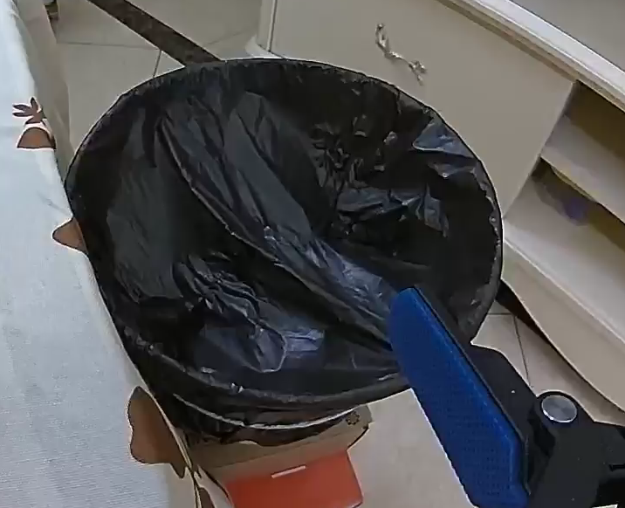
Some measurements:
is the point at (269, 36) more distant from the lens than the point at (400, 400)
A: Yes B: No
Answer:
A
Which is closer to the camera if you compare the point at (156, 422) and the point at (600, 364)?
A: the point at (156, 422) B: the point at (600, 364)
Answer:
A
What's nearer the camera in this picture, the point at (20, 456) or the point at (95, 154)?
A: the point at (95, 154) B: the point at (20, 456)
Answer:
B
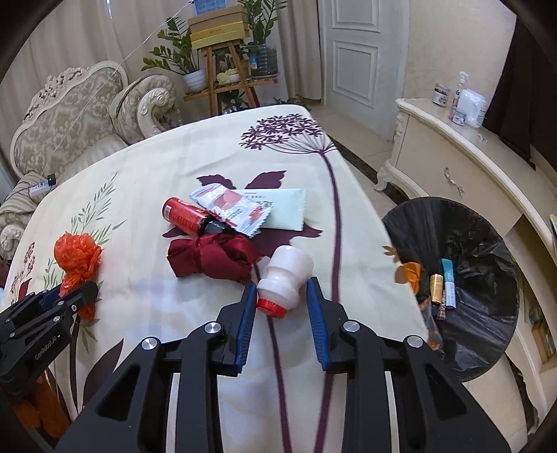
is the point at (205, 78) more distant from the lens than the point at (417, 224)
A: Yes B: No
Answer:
A
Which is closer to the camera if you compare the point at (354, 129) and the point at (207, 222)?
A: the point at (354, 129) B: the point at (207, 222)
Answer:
B
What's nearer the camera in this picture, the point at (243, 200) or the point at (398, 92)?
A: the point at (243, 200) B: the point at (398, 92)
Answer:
A
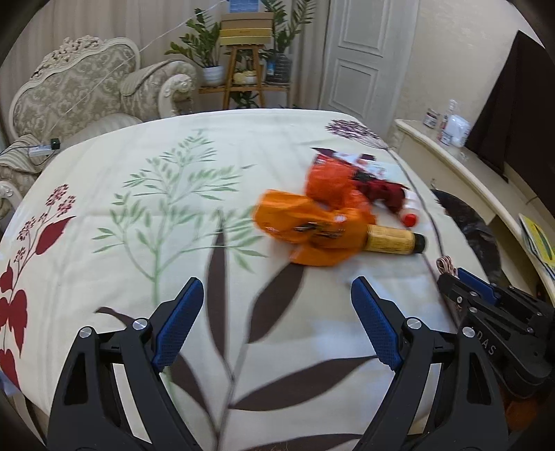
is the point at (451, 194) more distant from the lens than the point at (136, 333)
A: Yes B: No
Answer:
A
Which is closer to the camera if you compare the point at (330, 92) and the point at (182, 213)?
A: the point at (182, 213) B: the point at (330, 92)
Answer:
A
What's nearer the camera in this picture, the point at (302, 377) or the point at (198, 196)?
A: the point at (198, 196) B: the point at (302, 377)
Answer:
B
